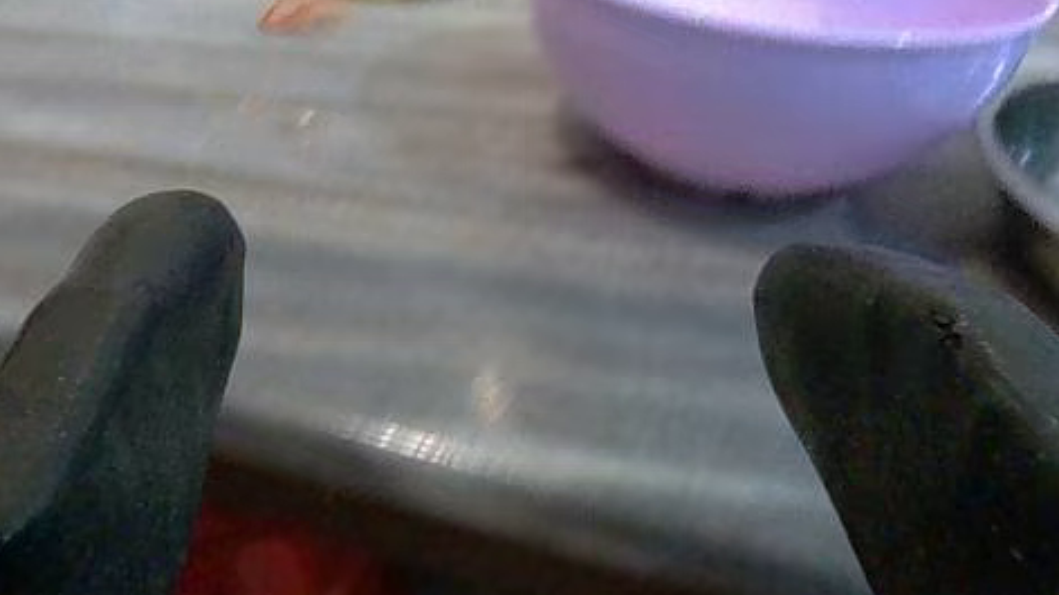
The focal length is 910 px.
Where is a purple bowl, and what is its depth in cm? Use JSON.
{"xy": [779, 32], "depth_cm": 19.3}
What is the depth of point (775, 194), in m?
0.240
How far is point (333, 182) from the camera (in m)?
0.255
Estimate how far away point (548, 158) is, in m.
0.270
